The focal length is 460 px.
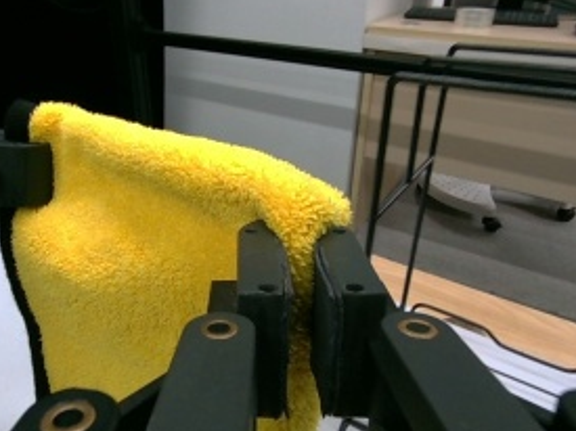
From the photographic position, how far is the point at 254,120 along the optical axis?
1744 millimetres

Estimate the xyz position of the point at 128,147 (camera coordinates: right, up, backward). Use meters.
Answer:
(-0.049, 0.021, -0.137)

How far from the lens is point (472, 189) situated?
1.870 metres

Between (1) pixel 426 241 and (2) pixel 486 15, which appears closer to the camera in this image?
(2) pixel 486 15

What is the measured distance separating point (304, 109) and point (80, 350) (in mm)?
1526

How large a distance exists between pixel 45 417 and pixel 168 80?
1.968 metres

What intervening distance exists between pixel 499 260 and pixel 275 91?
98.7 centimetres

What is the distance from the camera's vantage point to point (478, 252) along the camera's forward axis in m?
1.682

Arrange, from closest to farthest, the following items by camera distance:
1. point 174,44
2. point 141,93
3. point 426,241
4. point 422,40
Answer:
1. point 422,40
2. point 174,44
3. point 141,93
4. point 426,241

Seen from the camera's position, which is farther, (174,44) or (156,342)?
(174,44)

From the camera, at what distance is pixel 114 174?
14.6 cm

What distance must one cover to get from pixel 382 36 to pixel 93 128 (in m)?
1.353

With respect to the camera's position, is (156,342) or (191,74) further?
(191,74)

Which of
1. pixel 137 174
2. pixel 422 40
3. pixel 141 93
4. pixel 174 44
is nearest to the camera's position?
pixel 137 174

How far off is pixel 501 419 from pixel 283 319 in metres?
0.033

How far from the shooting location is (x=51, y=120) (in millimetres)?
163

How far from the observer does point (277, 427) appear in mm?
91

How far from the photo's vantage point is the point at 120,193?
0.481 ft

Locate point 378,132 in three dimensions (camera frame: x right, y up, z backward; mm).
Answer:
(293, 273, -1537)

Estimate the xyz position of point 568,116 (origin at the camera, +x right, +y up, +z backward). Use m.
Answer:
(0.735, 0.262, -1.259)

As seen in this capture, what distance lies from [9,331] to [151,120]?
1340mm

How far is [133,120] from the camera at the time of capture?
1602 millimetres

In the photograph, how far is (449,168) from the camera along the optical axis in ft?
4.865
